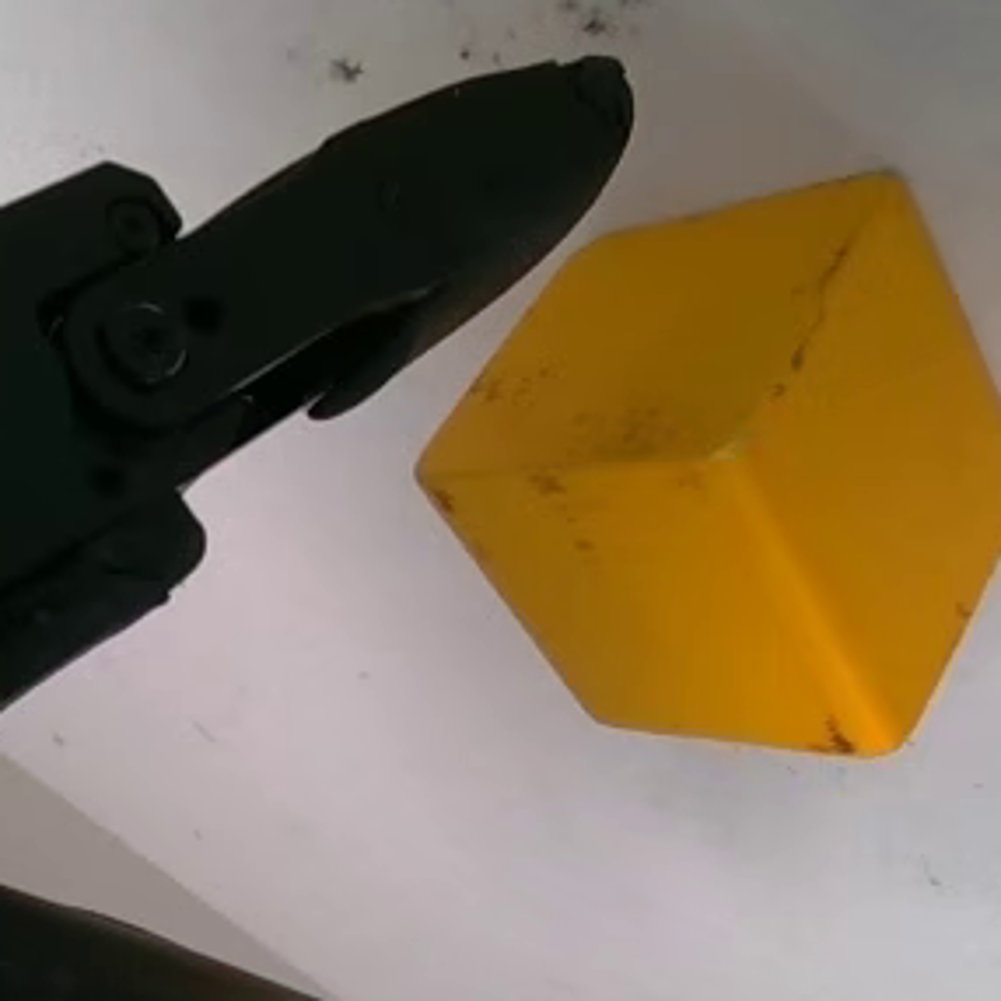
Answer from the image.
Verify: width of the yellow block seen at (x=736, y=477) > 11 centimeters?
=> No.
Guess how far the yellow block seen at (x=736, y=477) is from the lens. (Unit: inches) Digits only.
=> 5.3
